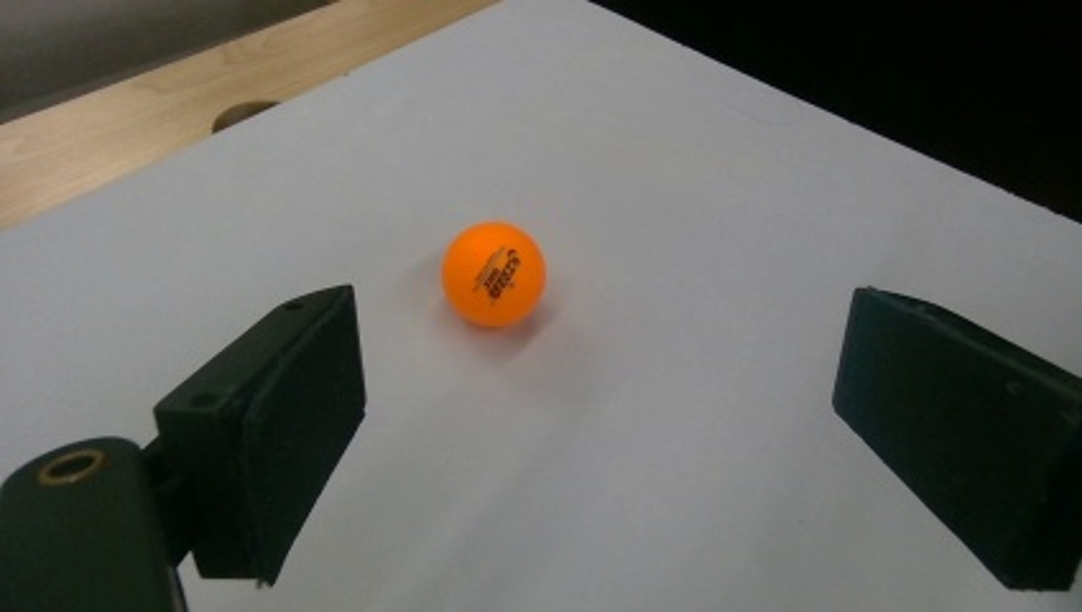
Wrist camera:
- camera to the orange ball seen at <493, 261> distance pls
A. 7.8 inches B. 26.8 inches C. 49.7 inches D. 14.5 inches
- A
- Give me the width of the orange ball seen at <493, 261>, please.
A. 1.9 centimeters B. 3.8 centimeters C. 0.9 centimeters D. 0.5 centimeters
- B
